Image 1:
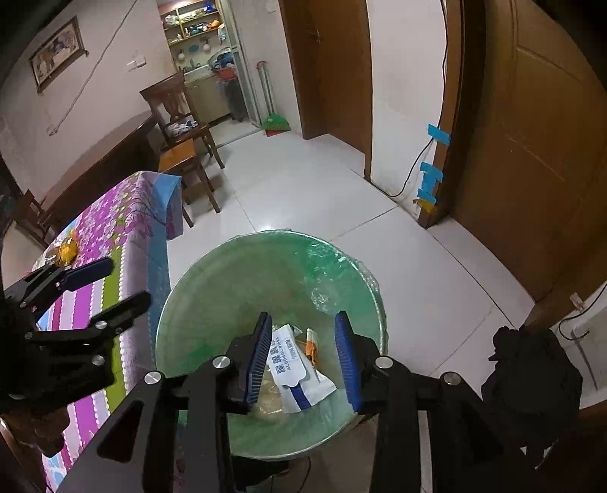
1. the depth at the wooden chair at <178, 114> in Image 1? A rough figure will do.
166 cm
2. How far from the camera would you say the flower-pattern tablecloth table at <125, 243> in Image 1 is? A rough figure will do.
32 cm
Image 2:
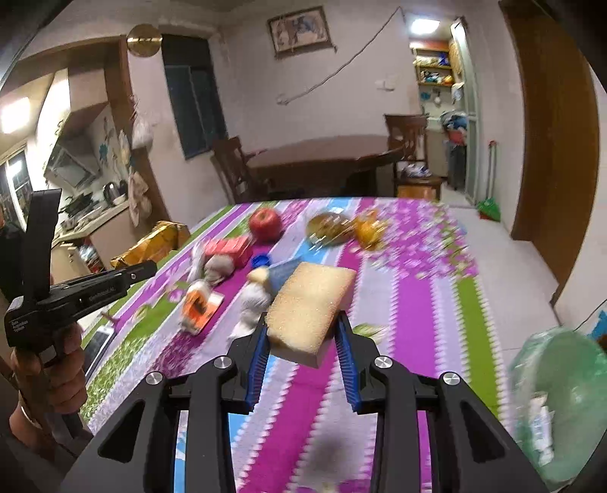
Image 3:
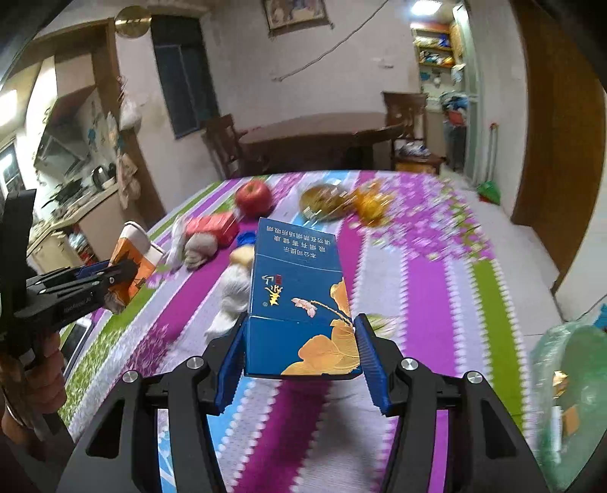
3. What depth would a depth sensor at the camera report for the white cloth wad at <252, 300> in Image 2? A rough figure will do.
30 cm
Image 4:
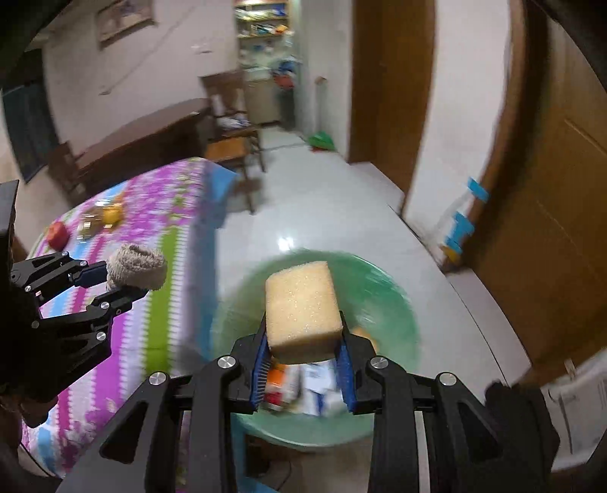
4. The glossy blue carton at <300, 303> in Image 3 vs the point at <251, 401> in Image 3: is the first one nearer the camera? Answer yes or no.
yes
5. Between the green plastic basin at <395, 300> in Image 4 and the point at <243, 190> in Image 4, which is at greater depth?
the point at <243, 190> in Image 4
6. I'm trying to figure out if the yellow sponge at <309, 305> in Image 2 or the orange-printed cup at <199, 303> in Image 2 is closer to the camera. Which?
the yellow sponge
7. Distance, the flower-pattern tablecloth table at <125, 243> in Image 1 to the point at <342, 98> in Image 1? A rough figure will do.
183 cm
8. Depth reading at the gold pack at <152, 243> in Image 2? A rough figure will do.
22 cm
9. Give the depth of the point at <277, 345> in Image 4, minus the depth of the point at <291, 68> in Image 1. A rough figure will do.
-138 cm
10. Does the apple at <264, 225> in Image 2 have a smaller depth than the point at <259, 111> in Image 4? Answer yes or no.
yes
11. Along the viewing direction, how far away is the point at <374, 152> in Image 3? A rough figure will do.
203 cm
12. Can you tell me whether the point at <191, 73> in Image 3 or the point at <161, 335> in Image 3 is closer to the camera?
the point at <161, 335> in Image 3
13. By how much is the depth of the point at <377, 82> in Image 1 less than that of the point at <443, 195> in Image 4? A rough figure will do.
17 cm
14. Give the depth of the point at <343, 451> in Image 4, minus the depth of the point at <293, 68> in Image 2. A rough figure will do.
-110 cm
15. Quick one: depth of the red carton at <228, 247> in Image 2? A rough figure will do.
46 cm
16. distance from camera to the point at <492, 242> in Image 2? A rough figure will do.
154 cm
